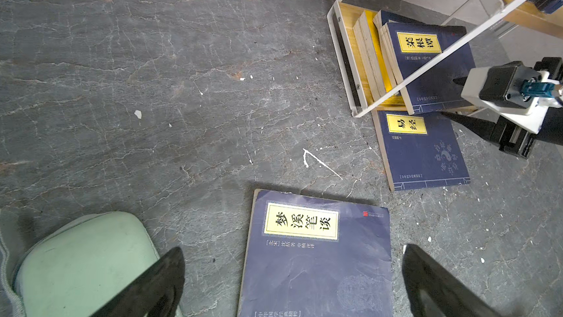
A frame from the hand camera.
Does a rightward nudge carry the blue book at x=421, y=152 toward the centre or away from the centre of the image?
[A] away from the centre
[B] toward the centre
-> A
If I poke the left side of the navy book at x=316, y=285, as seen in the image, does it move closer to the blue book at x=421, y=152?
[A] yes
[B] no
-> A
Suppose someone insists the blue book at x=421, y=152 is not closer to the camera than the navy book at x=316, y=285. Are they right or wrong?
[A] wrong
[B] right
-> B
